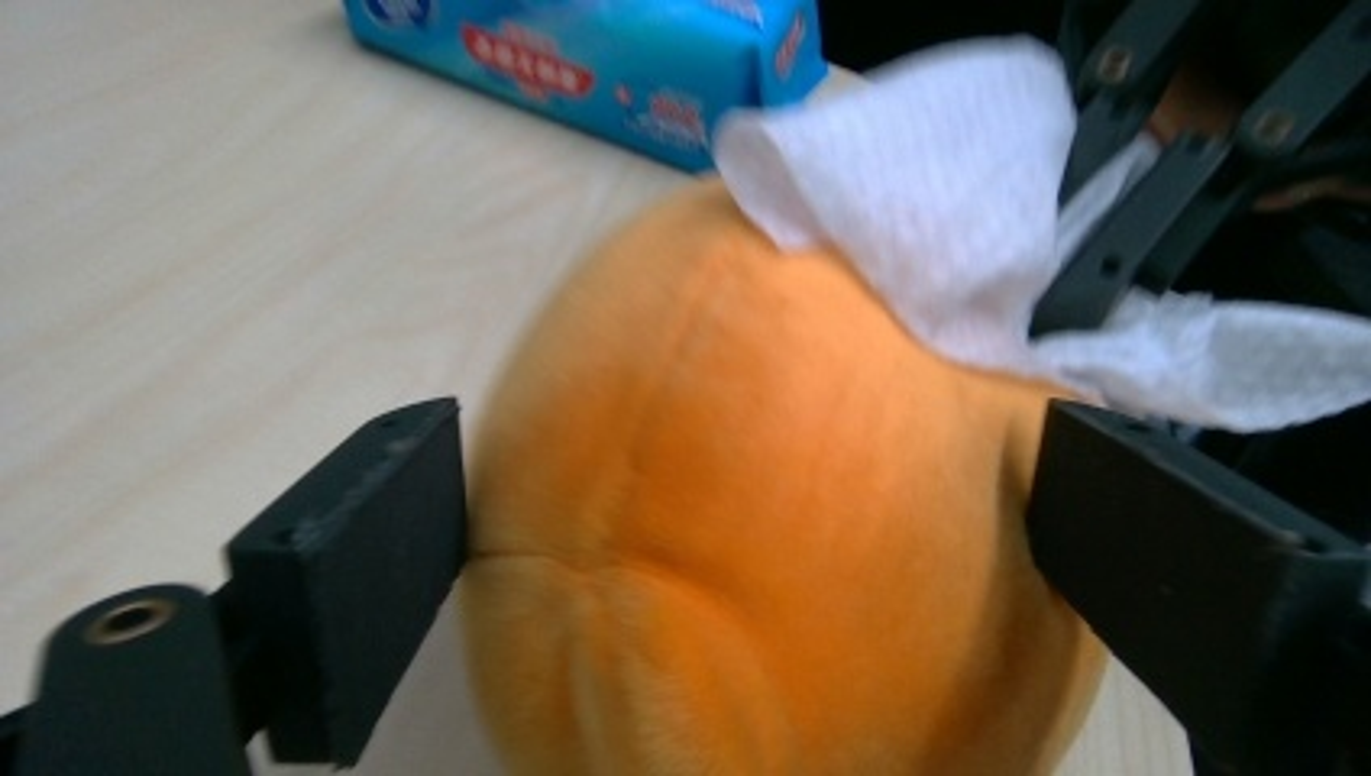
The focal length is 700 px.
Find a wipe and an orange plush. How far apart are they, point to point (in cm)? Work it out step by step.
Wipe: at (900, 172), depth ≈ 11.1 cm
Orange plush: at (758, 603), depth ≈ 8.4 cm
Gap across the image ≈ 6.5 cm
Depth gap = 11.1 − 8.4 = 2.7 cm
Straight-line distance = √(gap across the image² + depth gap²) = √(6.5² + 2.7²) = 7.0 cm
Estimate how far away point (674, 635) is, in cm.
8.2
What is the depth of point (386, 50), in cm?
31.1
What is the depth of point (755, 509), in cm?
8.6
